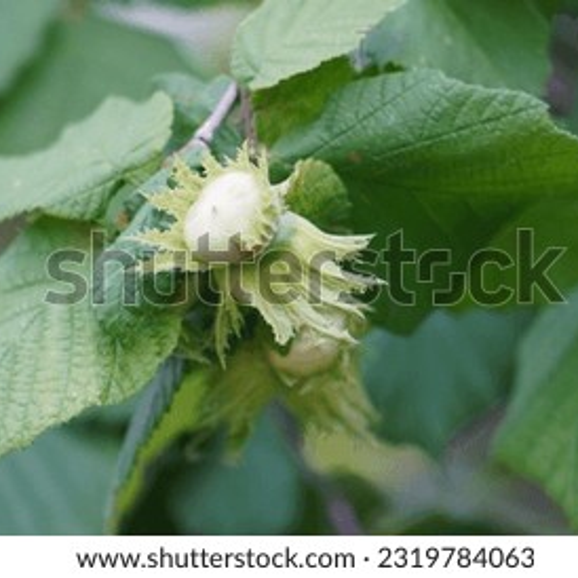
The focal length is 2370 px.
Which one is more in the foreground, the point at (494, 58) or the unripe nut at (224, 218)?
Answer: The unripe nut at (224, 218).
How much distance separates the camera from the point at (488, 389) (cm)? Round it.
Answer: 64 centimetres.
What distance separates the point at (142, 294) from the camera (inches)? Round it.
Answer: 17 inches.
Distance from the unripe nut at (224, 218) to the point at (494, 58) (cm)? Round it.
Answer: 9 centimetres.
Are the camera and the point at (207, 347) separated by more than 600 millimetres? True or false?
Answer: False.
